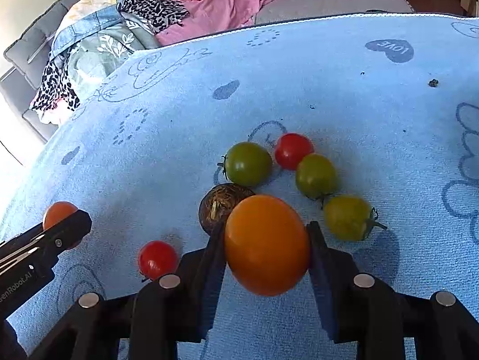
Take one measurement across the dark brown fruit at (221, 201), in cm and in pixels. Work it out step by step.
Actual size ≈ 3.7 cm
Edges: (199, 222), (240, 185)
Apparent size = √((240 - 199)² + (222 - 185)²) = 55 px
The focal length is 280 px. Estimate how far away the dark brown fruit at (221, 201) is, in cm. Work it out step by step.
Depth = focal length × actual size / apparent size = 280 × 3.7 / 55 = 18.8 cm
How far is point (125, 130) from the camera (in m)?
0.313
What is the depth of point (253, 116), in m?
0.269
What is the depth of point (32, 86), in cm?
118.0
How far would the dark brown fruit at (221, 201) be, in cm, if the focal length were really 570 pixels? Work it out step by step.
Depth = focal length × actual size / apparent size = 570 × 3.7 / 55 = 38.3 cm
